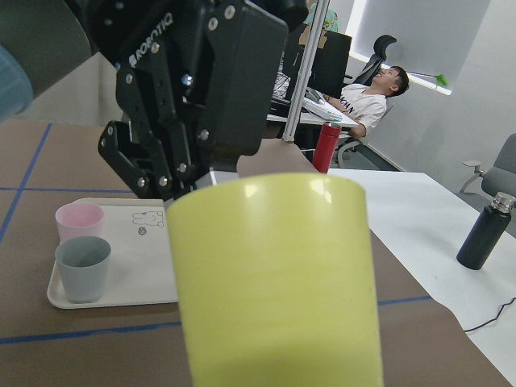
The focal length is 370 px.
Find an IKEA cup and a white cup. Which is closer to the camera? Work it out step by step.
IKEA cup: pixel (271, 249), depth ≈ 11.5 cm
White cup: pixel (83, 257), depth ≈ 59.2 cm
Compare the depths: 11.5 < 59.2
Closer to the camera: IKEA cup
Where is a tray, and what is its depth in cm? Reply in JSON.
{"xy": [140, 276], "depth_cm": 65.4}
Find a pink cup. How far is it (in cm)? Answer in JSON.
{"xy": [79, 218], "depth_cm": 65.8}
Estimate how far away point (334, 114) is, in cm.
220.5
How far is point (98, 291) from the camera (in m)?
0.58
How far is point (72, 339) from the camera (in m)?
0.52
